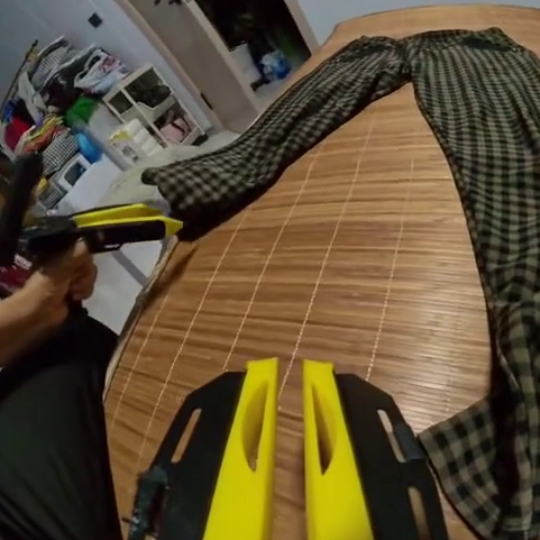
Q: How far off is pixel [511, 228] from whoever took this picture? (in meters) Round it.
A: Maybe 0.25 meters.
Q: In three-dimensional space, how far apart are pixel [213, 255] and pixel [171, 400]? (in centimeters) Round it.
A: Looks like 19 centimeters.
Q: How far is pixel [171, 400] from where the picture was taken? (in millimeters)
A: 311 millimeters from the camera.
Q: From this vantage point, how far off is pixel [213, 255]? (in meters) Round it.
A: 0.42 meters from the camera.
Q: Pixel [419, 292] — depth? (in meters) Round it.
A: The depth is 0.26 meters.
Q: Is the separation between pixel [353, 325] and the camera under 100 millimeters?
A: no
